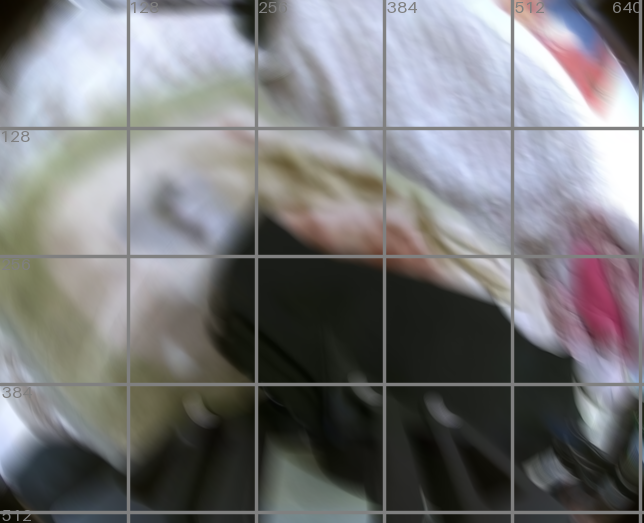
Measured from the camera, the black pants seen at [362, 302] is 0.192 m away.
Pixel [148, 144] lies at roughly 0.170 m from the camera.
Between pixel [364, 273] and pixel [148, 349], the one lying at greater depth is pixel [364, 273].
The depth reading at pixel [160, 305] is 0.112 m.
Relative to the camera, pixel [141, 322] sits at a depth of 0.103 m.
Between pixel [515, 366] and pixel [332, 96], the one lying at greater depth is pixel [332, 96].
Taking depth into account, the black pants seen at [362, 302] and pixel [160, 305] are 0.144 m apart.
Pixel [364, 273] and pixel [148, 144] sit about 0.241 m from each other.
